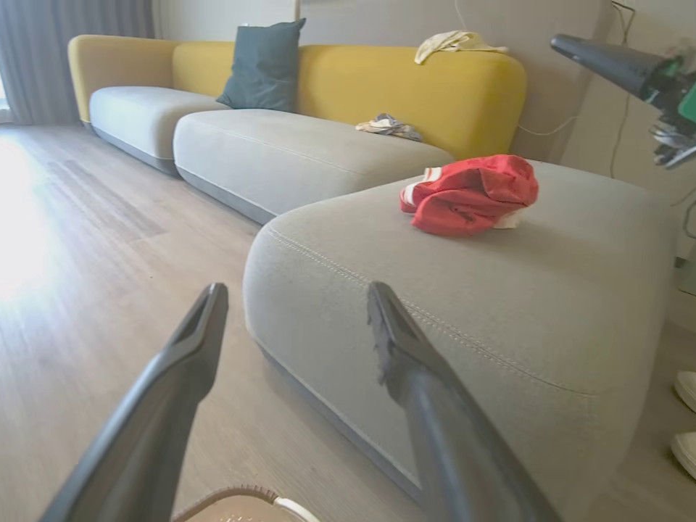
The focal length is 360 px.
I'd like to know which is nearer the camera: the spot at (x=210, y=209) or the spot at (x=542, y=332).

spot at (x=542, y=332)

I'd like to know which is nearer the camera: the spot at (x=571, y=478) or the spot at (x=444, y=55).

spot at (x=571, y=478)

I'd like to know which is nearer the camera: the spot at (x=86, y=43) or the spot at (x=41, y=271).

spot at (x=41, y=271)

